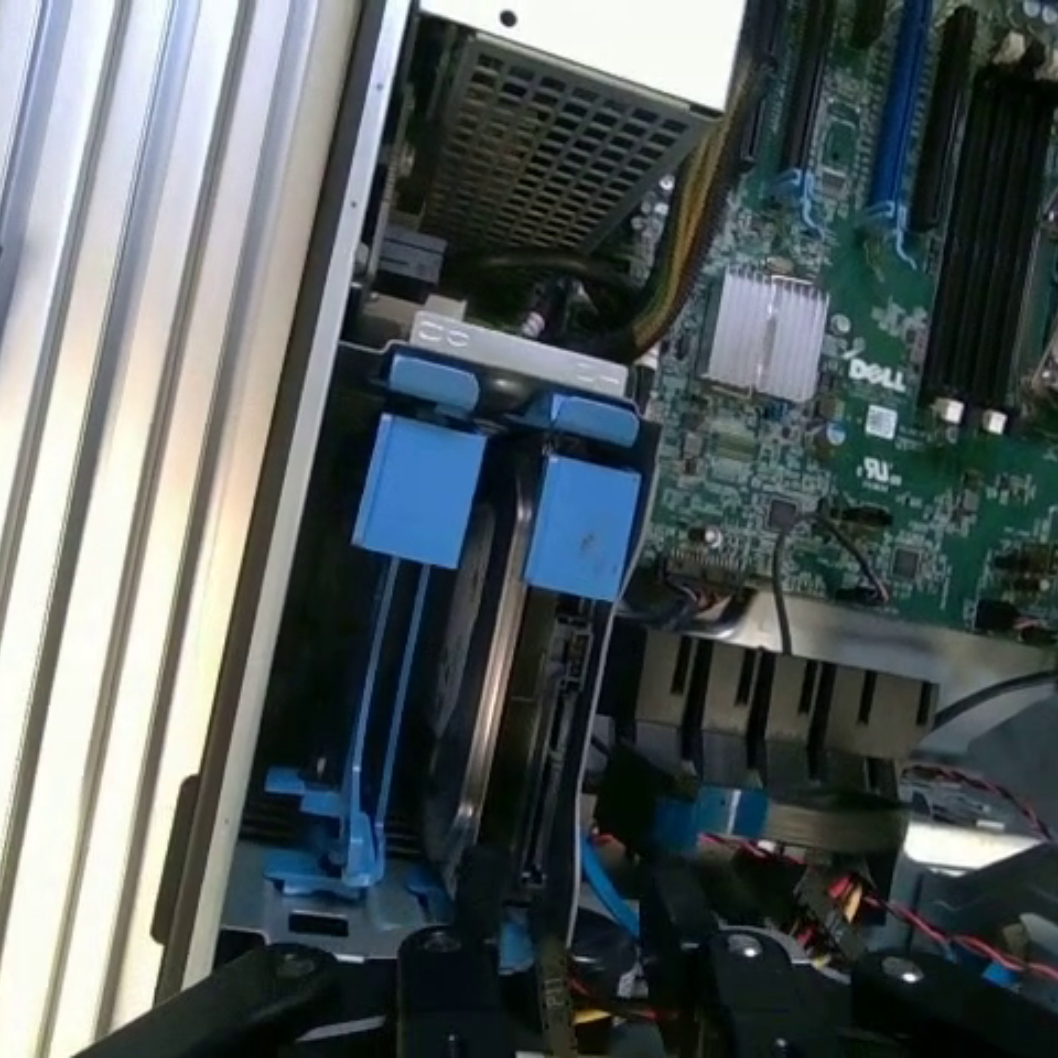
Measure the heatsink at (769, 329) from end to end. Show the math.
True span ≈ 4.3 cm
Opposite edges: (756, 390), (781, 279)
Span in pixels = sqrt((781 - 756)^2 + (390 - 279)^2) = 114 px
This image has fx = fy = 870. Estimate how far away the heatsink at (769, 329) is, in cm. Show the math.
Distance = focal length * true span / span in pixels = 870 * 4.3 / 114 = 32.8 cm
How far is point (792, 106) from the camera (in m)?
0.328
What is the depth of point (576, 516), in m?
0.170
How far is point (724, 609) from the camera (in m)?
0.341
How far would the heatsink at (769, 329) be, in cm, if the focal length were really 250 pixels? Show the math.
Distance = focal length * true span / span in pixels = 250 * 4.3 / 114 = 9.4 cm
